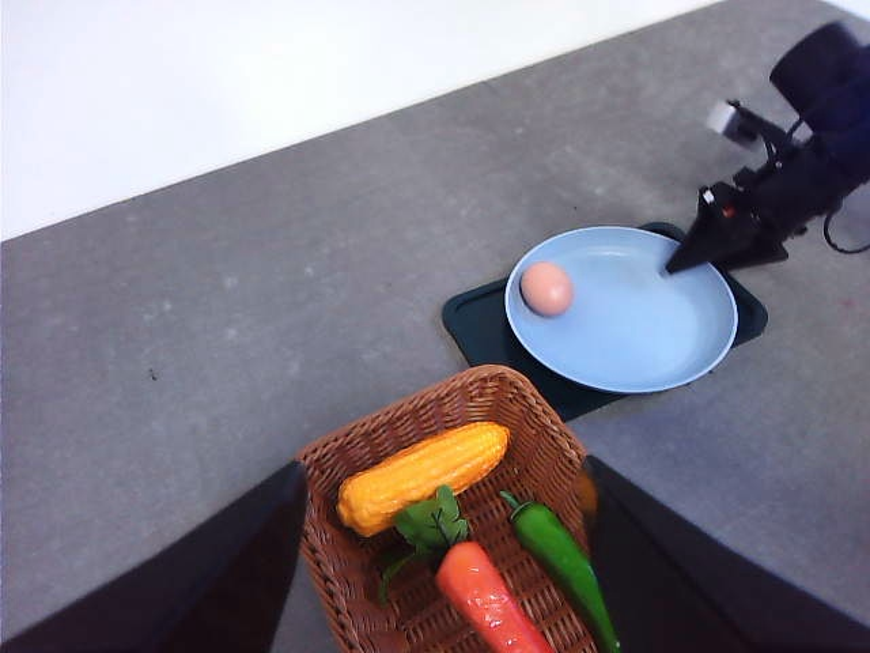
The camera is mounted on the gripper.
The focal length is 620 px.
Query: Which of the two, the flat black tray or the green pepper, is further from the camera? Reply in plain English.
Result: Between the flat black tray and the green pepper, the greater distance from the camera belongs to the flat black tray.
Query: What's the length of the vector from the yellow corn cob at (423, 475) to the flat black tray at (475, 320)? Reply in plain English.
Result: The estimated distance from the flat black tray to the yellow corn cob is 0.200 meters.
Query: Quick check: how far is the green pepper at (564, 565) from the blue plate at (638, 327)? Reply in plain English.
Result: Between the green pepper and the blue plate, the distance is 0.253 meters.
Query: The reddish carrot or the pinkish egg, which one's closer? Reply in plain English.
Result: Of the pinkish egg and the reddish carrot, the lower depth value goes to the reddish carrot.
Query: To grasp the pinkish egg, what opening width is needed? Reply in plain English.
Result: In reality, the pinkish egg is 0.047 meters wide.
